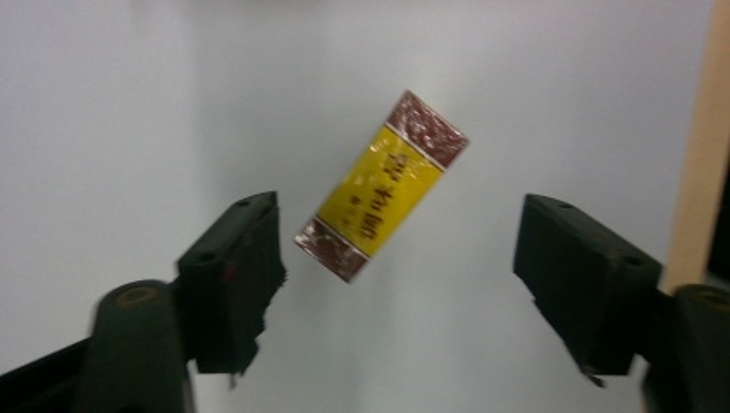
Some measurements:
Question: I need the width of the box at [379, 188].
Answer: roughly 2.2 cm

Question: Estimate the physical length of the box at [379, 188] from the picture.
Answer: roughly 5.8 cm

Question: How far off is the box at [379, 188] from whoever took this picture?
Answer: roughly 11.4 cm

